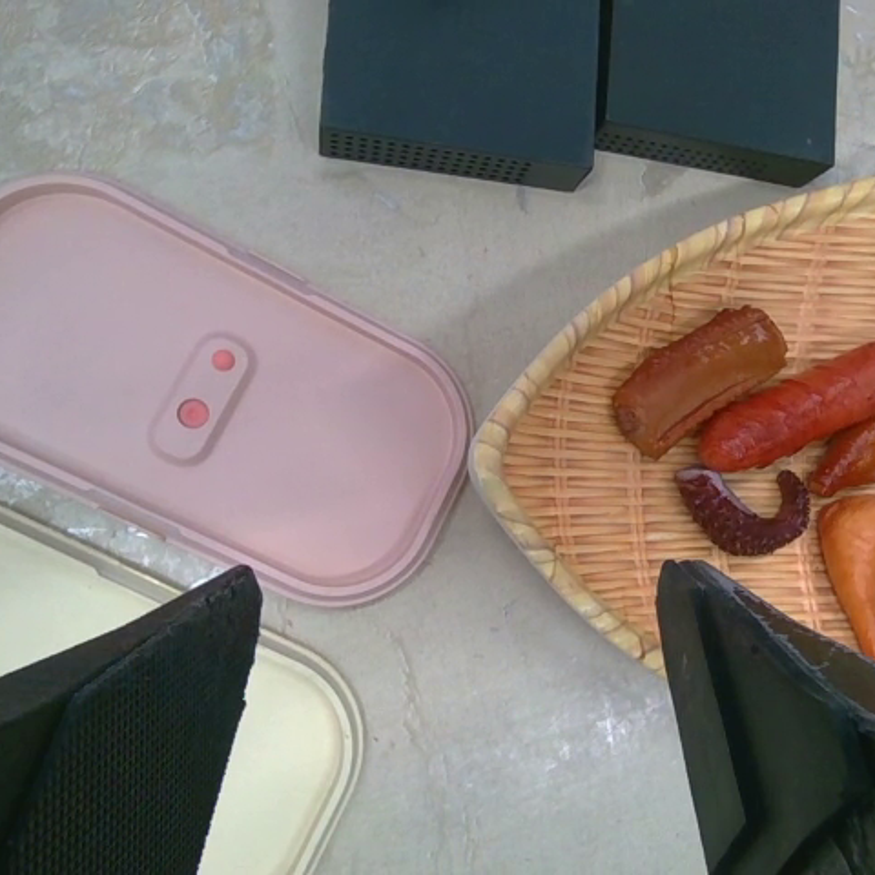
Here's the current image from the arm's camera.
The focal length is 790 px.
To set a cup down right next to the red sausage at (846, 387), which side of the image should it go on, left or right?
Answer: right
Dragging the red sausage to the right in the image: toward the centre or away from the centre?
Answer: away from the centre
